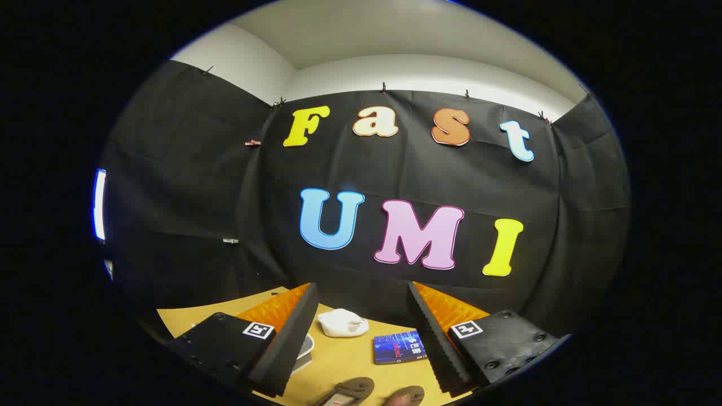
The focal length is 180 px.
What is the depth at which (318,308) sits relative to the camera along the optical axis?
2.487ft

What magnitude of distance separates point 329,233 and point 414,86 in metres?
1.098

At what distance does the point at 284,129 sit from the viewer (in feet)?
3.414

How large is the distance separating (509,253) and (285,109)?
5.572 ft

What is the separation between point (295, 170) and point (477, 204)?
942mm

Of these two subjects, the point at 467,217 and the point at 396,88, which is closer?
the point at 467,217

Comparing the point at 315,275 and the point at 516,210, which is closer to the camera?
the point at 516,210

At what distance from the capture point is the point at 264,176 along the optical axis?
1037 mm

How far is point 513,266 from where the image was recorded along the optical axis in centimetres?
61.9

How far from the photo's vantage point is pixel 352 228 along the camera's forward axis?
0.833m

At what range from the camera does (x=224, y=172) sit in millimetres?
853

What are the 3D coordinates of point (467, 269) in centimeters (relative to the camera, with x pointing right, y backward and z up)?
(44.0, -68.0, -29.2)

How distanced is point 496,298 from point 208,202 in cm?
161.4

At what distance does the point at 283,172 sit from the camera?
99.1 centimetres

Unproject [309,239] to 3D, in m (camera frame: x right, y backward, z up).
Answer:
(-0.289, -0.896, -0.168)

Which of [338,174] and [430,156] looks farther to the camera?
[338,174]

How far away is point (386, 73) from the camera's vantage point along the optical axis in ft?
3.020

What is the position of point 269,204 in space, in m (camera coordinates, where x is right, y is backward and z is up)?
(-0.576, -1.000, 0.042)

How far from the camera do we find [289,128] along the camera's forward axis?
1.026m

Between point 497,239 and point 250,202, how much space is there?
4.491 feet

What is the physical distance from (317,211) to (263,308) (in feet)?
2.723
